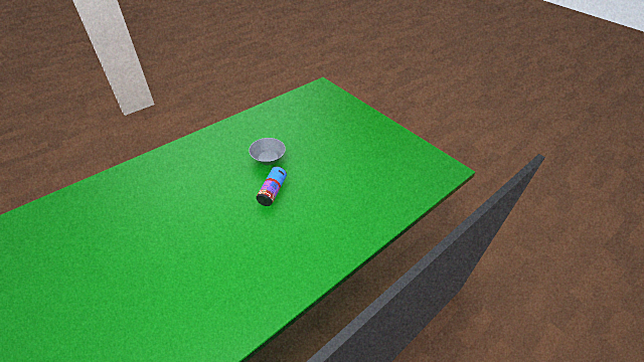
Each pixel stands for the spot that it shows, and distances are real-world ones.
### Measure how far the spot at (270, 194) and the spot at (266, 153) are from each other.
approx. 236 mm

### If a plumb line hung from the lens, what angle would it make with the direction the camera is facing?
approx. 44 deg

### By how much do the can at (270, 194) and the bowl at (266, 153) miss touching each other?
approx. 27 mm

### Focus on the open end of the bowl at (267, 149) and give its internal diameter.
approx. 119 mm

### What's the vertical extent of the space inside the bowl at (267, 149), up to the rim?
approx. 39 mm

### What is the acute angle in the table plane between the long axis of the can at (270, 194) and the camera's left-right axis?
approx. 73 deg

